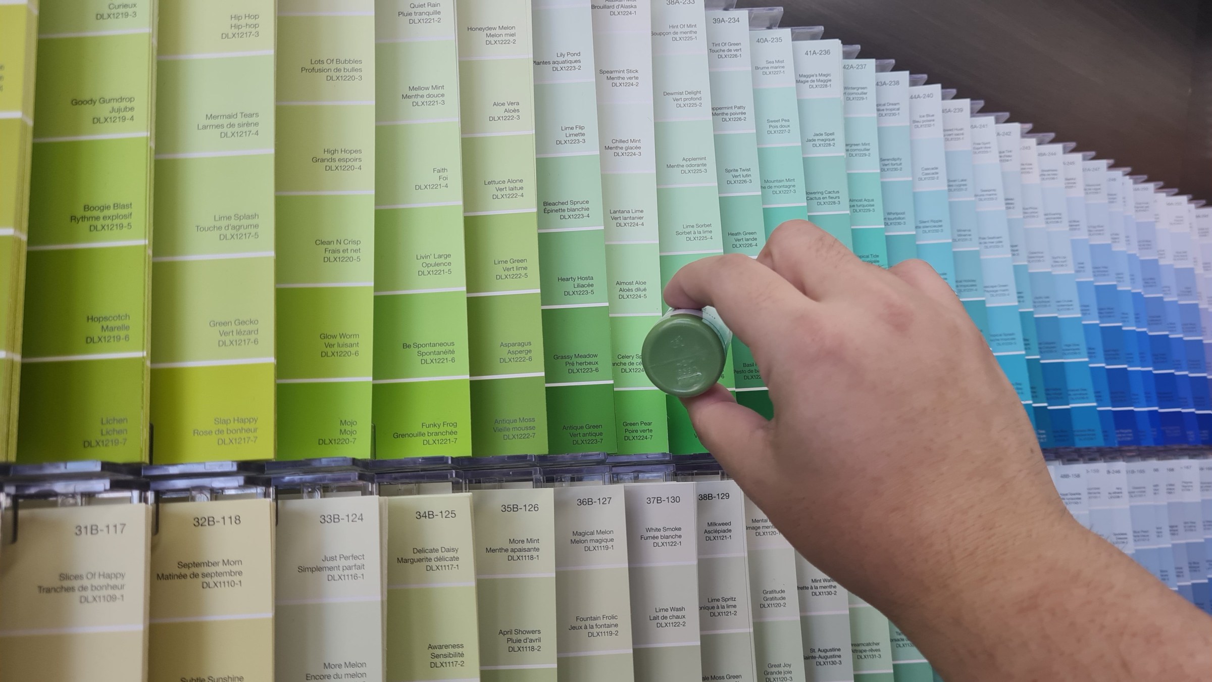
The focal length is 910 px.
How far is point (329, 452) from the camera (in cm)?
33.1
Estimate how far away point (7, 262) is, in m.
0.269
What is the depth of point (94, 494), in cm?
28.5
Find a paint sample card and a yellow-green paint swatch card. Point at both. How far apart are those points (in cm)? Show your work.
Paint sample card: at (823, 131), depth: about 48.1 cm
Yellow-green paint swatch card: at (592, 583), depth: about 36.6 cm
Difference across the image: about 24.0 cm
Depth difference = 48.1 - 36.6 = 11.5 cm
Distance = sqrt(difference across the image^2 + depth difference^2) = sqrt(24.0^2 + 11.5^2) = 26.6 cm
